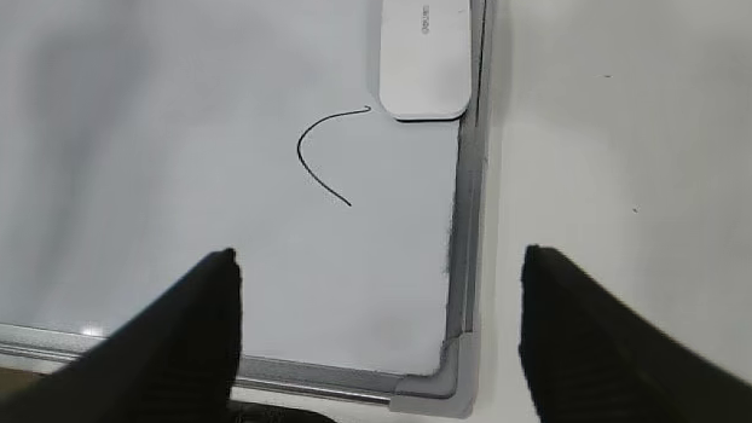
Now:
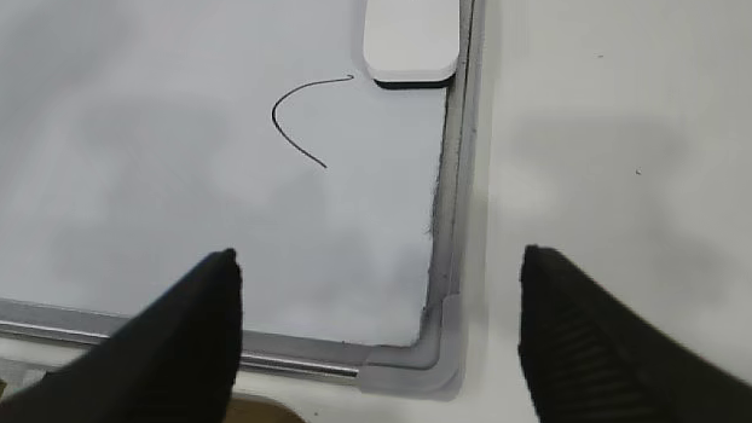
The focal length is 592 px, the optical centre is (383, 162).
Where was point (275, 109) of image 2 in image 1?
[299, 144]
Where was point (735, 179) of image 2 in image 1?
[720, 209]
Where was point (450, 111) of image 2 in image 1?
[463, 145]
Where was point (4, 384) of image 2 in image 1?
hidden
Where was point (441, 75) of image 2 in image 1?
[454, 115]
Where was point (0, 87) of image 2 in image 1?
[41, 122]
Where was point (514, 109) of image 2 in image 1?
[522, 137]
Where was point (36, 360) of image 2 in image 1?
hidden
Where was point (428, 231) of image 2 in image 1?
[445, 270]
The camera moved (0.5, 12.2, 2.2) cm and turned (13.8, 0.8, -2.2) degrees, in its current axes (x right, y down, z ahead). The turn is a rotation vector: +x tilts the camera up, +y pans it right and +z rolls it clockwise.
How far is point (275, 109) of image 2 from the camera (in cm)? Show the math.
In image 1: (299, 144)
Lens distortion: small
Without the rotation = (299, 144) rotated by (-13.8, -0.8, 2.2) degrees = (287, 285)
Disparity in y = 285 - 109 = 176 px
Pixels from centre = 285 - 162 = 123 px
Depth = (focal length * move down - pixels from centre * move ahead) / disparity = (592 * 12.2 - 123 * 2.2) / 176 = (7222.4 - 270.6) / 176 = 6951.8 / 176 = 39.5 cm
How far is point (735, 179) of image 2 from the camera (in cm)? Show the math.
In image 1: (720, 209)
Lens distortion: small
Without the rotation = (720, 209) rotated by (-13.8, -0.8, 2.2) degrees = (722, 371)
Disparity in y = 371 - 179 = 192 px
Pixels from centre = 371 - 162 = 209 px
Depth = (focal length * move down - pixels from centre * move ahead) / disparity = (592 * 12.2 - 209 * 2.2) / 192 = (7222.4 - 459.8) / 192 = 6762.6 / 192 = 35.2 cm
